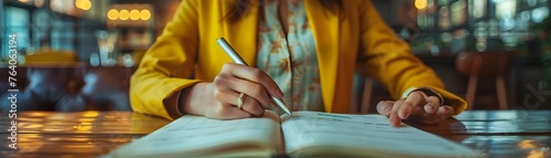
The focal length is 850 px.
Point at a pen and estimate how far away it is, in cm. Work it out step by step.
Pixel: (241, 61)
Edge pixels: (218, 39), (292, 115)
Apparent span = sqrt((292 - 218)**2 + (115 - 39)**2) = 106 px
True span ~ 13.3 cm
Distance from the camera = focal length * true span / apparent span = 850 * 13.3 / 106 = 106.7 cm
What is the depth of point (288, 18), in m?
1.402
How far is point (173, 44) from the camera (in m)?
1.335
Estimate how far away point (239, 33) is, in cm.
135.7
